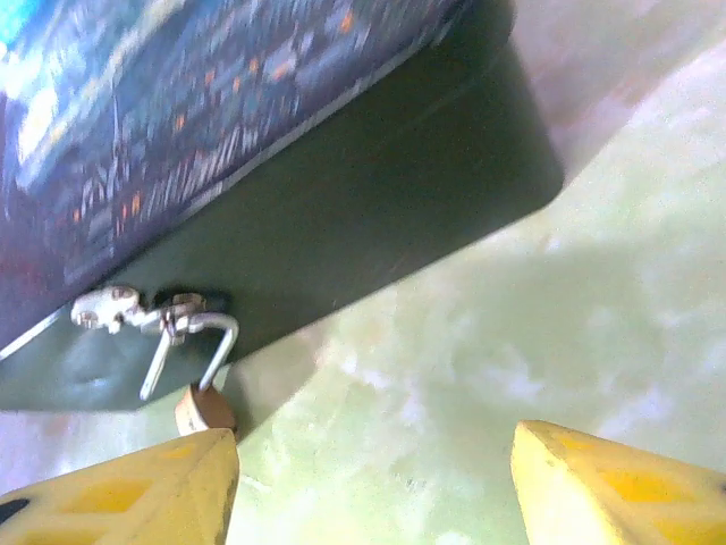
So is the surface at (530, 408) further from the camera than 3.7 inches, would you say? yep
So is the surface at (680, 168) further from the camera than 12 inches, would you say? nope
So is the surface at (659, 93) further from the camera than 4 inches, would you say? yep
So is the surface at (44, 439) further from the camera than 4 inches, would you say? yep
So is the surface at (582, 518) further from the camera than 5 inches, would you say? nope
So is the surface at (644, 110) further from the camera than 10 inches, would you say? nope
